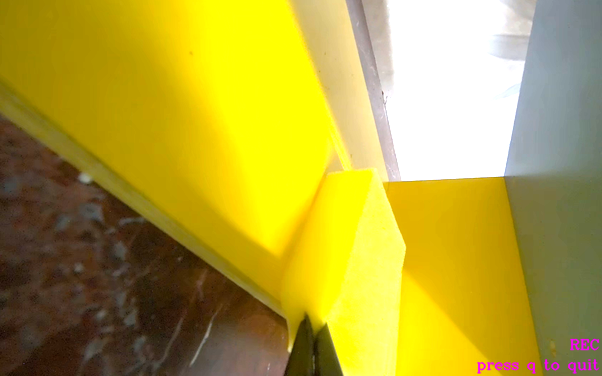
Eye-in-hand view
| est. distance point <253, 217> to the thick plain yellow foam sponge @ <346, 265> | 4.2 cm |
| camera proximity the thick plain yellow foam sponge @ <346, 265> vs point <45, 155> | Point <45, 155> |
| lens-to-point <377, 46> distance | 33.5 cm |
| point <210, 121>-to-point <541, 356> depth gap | 7.1 cm |
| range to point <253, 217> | 9.4 cm |
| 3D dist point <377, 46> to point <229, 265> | 35.1 cm |
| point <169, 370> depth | 7.6 cm |
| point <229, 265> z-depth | 8.4 cm |
